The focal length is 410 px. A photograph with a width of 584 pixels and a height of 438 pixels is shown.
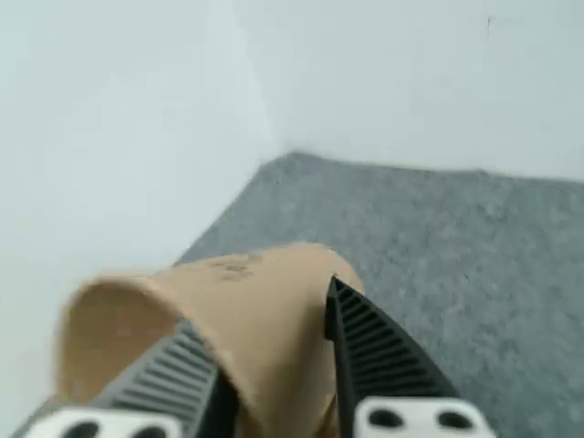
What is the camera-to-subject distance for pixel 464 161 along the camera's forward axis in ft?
1.675

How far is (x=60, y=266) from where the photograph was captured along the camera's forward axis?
40.6cm

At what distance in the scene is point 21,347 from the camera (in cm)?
38.6

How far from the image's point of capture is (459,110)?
474mm

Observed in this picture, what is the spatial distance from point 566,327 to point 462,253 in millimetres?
110

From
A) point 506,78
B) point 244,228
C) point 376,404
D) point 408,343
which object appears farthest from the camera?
point 244,228

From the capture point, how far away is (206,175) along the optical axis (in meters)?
0.554

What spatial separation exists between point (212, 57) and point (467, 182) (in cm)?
35.3

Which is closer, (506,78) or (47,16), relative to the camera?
(47,16)

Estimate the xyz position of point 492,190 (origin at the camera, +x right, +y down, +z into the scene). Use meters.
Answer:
(0.230, -0.035, 0.473)

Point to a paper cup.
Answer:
(247,301)

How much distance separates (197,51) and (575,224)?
45.9 cm

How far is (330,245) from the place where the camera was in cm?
47.4

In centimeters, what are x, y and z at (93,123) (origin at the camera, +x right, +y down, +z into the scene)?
(-19.8, -9.7, 41.4)

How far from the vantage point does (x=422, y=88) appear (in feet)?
1.571

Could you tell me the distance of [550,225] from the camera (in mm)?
414

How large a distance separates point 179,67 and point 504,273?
16.45 inches

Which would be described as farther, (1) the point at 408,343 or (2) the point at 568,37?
(2) the point at 568,37
